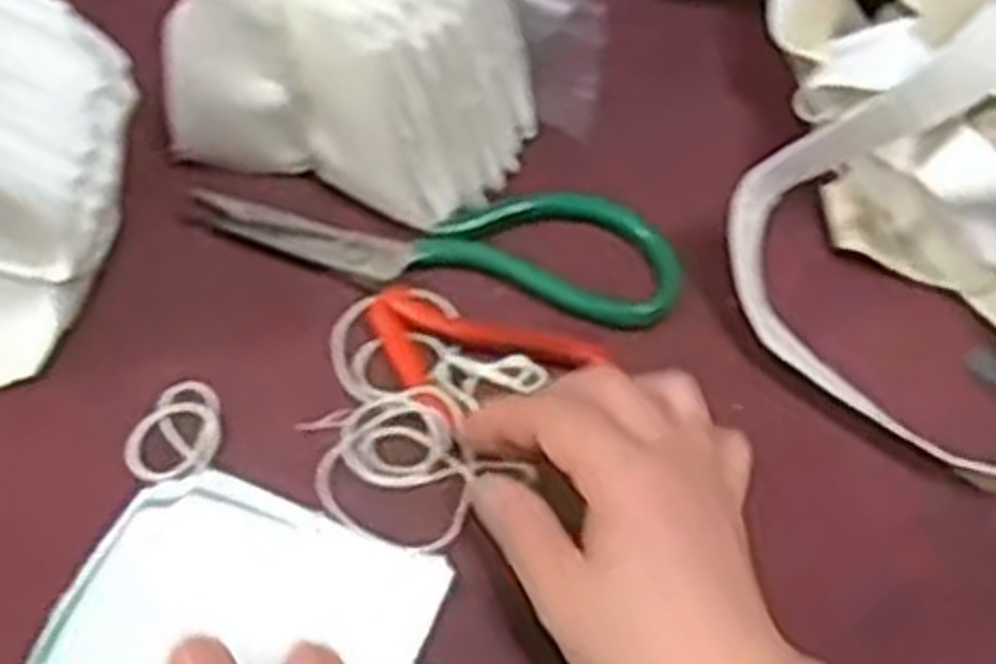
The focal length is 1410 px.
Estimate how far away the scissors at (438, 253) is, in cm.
54.0
